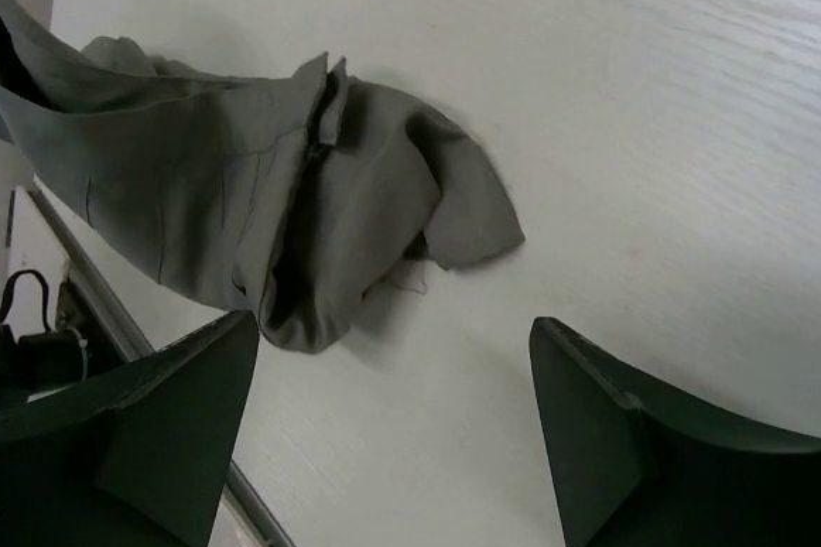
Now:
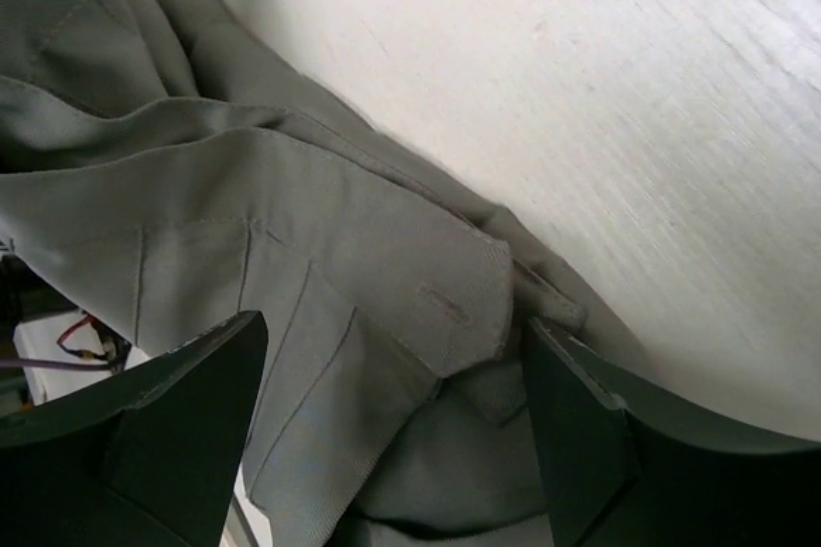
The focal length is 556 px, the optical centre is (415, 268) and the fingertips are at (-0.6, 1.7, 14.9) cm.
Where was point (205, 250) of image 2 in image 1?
[196, 180]
